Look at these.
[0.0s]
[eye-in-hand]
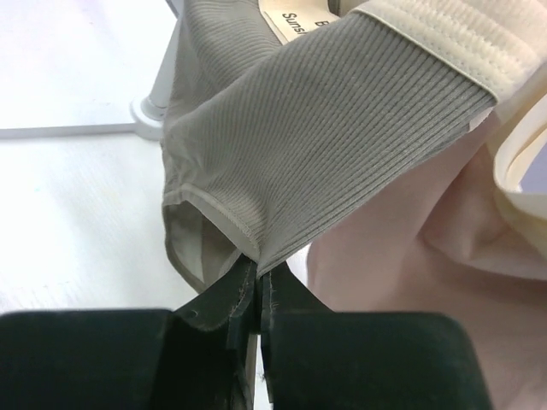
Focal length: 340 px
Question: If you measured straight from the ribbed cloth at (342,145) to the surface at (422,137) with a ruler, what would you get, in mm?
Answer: The distance is about 22 millimeters.

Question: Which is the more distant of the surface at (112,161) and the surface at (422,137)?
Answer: The surface at (112,161), I'd say.

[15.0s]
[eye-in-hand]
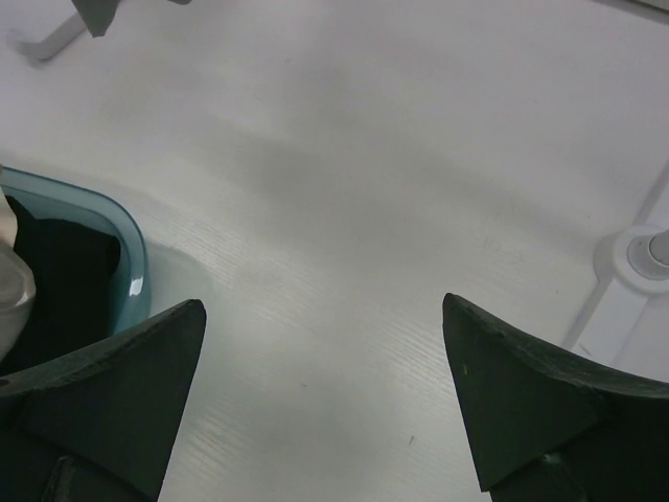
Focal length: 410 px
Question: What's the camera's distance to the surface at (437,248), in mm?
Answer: 350 millimeters, roughly.

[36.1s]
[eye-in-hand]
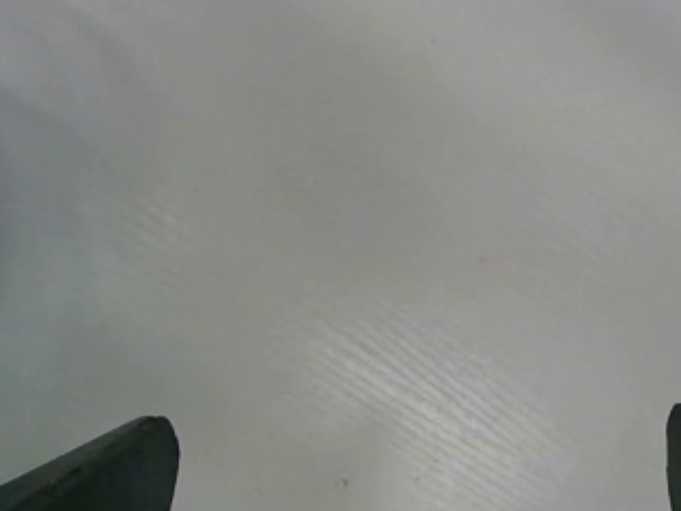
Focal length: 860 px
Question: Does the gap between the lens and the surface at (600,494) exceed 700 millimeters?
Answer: no

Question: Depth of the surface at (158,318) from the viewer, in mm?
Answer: The camera is 278 millimeters from the surface at (158,318).

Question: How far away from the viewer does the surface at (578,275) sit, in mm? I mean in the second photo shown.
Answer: The depth is 337 millimeters.

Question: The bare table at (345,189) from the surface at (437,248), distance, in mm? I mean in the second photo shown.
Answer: Looks like 96 millimeters.

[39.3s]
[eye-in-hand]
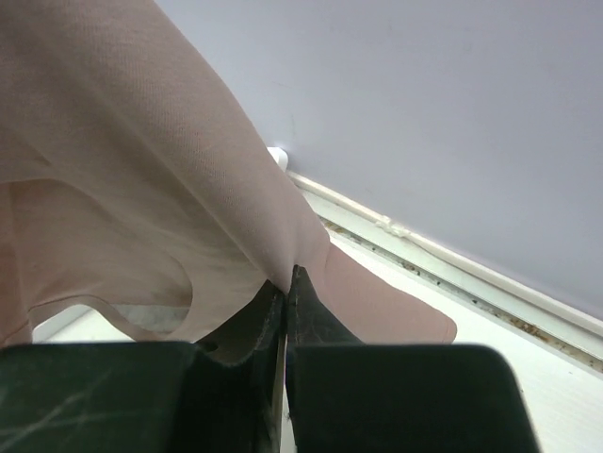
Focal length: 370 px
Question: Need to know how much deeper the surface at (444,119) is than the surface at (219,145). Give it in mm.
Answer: My estimate is 138 millimeters.

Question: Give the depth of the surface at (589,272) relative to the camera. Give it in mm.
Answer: Somewhere near 250 millimeters.

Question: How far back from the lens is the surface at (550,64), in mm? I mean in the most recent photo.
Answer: Roughly 187 millimeters.

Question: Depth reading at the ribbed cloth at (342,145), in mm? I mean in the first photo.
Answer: It's roughly 101 millimeters from the lens.

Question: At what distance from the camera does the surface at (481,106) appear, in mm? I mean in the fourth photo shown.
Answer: Estimated at 226 millimeters.

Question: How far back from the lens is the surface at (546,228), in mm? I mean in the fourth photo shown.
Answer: Close to 252 millimeters.

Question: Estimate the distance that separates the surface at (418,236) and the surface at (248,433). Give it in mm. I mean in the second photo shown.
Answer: It's about 210 millimeters.

